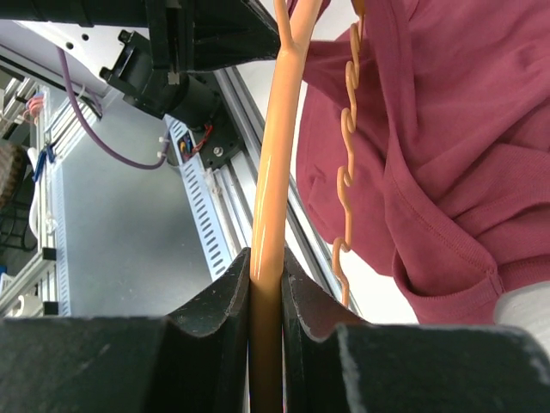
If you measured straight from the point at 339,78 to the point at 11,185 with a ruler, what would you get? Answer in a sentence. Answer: As the crow flies, the point at 339,78 to the point at 11,185 is 177.1 cm.
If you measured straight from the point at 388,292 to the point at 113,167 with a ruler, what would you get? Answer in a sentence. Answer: As the crow flies, the point at 388,292 to the point at 113,167 is 56.4 cm.
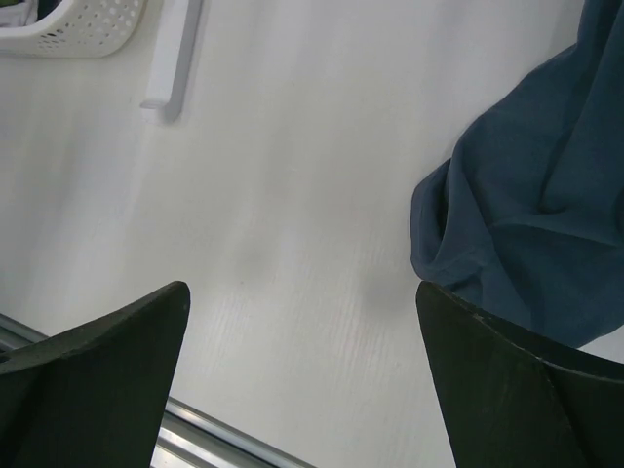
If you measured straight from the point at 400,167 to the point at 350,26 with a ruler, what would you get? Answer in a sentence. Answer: As the crow flies, the point at 400,167 to the point at 350,26 is 13.6 cm.
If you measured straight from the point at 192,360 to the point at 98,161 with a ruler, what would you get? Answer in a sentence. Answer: As the crow flies, the point at 192,360 to the point at 98,161 is 24.0 cm.
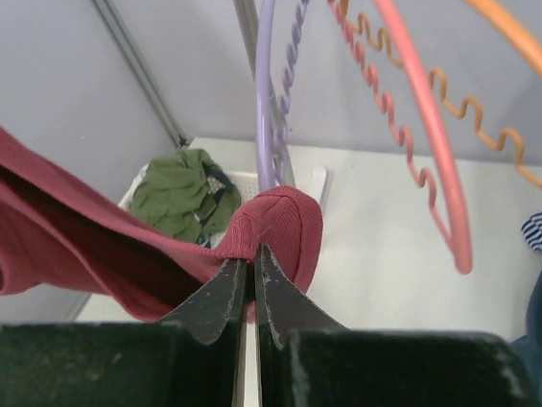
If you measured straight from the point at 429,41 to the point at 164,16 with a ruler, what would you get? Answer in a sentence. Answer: As the crow flies, the point at 429,41 to the point at 164,16 is 50.6 cm.
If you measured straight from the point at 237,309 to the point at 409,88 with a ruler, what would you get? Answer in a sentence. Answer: As the crow flies, the point at 237,309 to the point at 409,88 is 70.0 cm.
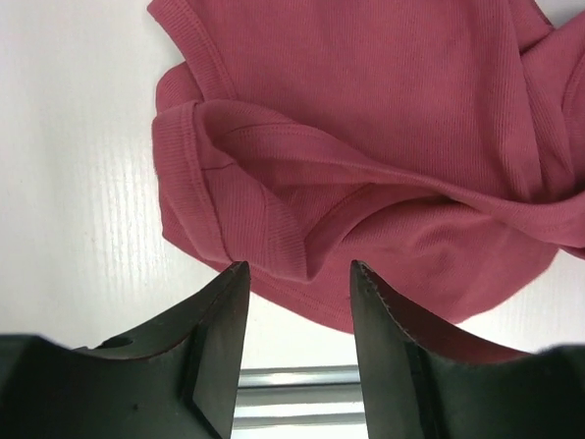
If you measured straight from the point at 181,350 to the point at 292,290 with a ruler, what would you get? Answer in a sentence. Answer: As the crow flies, the point at 181,350 to the point at 292,290 is 19.9 cm.
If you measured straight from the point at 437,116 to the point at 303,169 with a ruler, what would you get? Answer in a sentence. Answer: As the crow flies, the point at 437,116 to the point at 303,169 is 8.9 cm.
